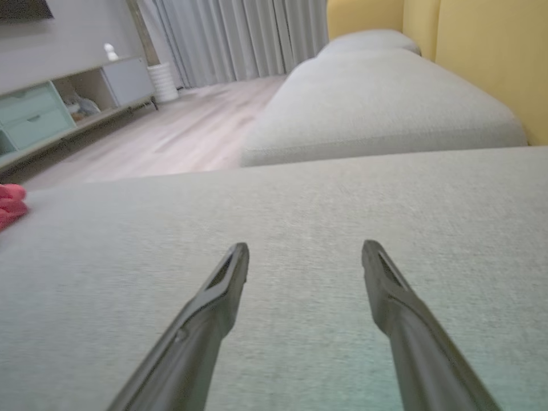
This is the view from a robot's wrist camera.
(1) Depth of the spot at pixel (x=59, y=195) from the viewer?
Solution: 44.0 cm
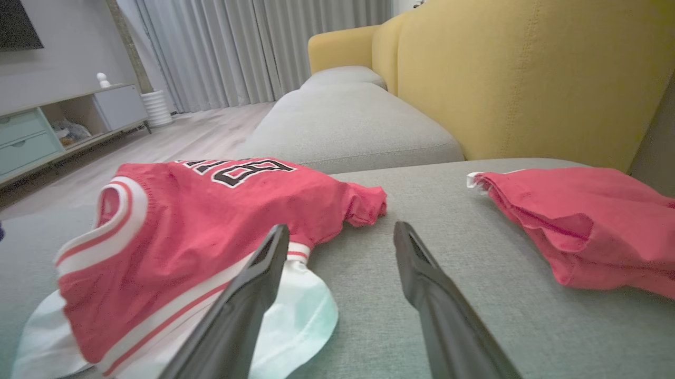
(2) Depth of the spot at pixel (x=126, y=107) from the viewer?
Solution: 233.8 cm
